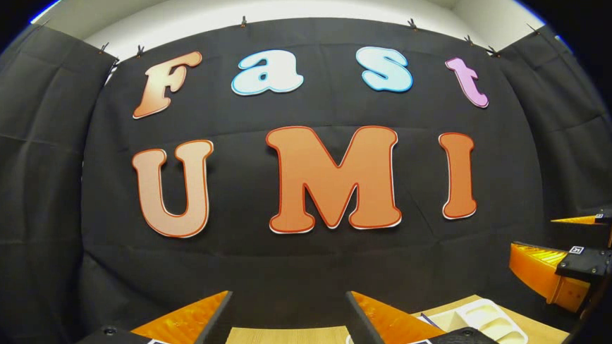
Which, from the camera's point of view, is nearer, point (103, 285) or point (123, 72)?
point (103, 285)

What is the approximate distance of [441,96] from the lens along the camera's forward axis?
659 mm

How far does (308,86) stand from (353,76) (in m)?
0.157

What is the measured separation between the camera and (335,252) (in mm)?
610

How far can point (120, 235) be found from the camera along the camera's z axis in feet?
1.964

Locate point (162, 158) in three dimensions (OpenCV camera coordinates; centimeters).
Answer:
(-46.6, -6.6, 63.4)

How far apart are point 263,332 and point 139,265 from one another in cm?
53.0

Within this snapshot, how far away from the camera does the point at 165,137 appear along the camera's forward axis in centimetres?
64.6

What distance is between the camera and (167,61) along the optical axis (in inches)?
27.42

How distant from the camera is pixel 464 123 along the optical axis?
64.8cm

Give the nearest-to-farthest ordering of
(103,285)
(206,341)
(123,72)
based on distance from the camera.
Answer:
(206,341) → (103,285) → (123,72)

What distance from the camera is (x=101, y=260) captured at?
567 mm

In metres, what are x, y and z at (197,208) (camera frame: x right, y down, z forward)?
(-0.327, 0.118, 0.614)

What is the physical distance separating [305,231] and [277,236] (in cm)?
8.3

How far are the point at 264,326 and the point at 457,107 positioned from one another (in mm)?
1108

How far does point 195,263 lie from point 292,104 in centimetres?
64.7

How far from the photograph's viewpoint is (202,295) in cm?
59.1

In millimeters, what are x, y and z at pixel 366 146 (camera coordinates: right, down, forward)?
(174, -84, 627)

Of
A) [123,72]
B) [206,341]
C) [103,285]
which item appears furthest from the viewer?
[123,72]

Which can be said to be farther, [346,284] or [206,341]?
[346,284]

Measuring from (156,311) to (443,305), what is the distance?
3.636 ft

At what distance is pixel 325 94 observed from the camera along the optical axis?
0.679 m

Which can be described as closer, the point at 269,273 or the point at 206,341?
the point at 206,341
